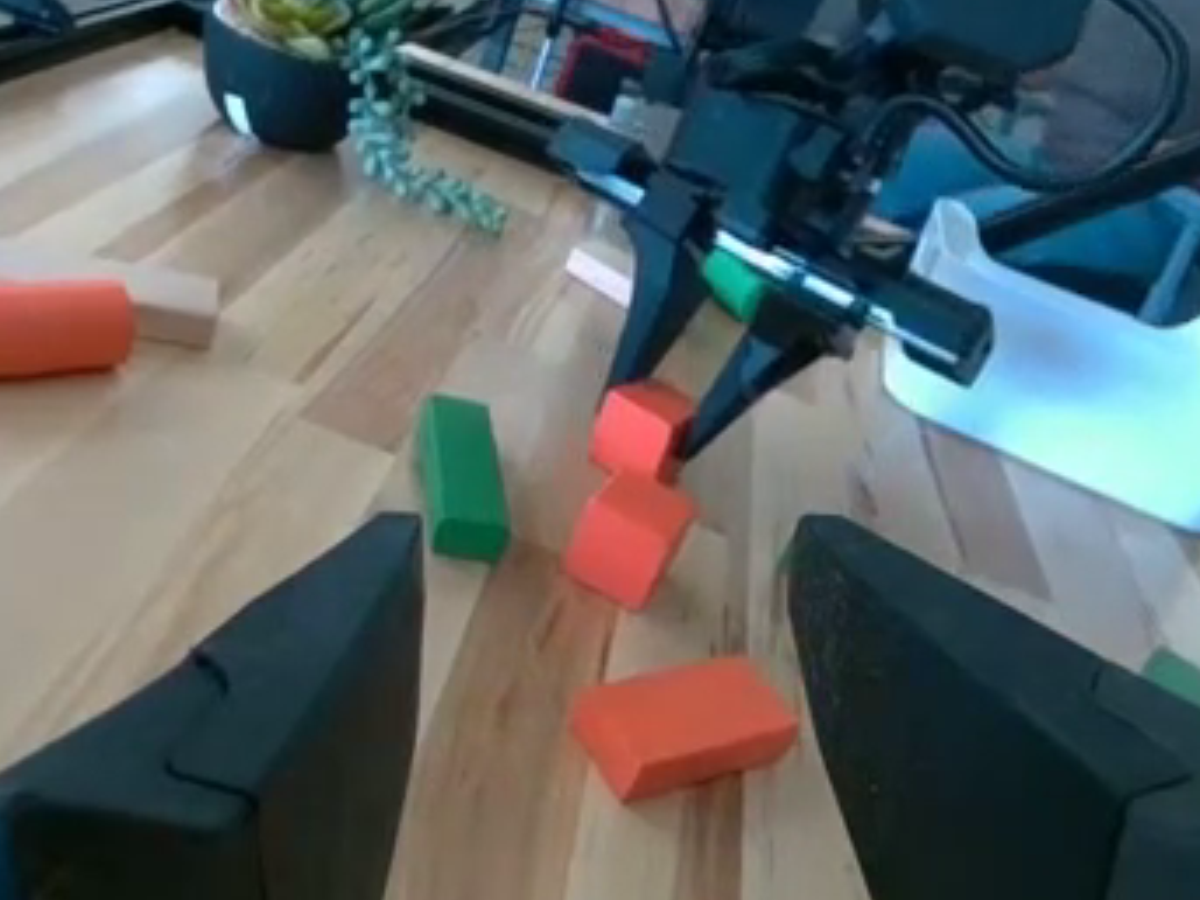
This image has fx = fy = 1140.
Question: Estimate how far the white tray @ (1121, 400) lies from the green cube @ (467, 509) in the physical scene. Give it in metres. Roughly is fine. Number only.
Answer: 0.36

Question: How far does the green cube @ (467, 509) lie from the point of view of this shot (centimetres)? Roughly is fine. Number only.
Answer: 37

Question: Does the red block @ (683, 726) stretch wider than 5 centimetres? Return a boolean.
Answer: False

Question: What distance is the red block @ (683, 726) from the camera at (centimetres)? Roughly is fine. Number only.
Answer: 31

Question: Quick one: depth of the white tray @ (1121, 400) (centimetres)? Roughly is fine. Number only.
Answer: 55

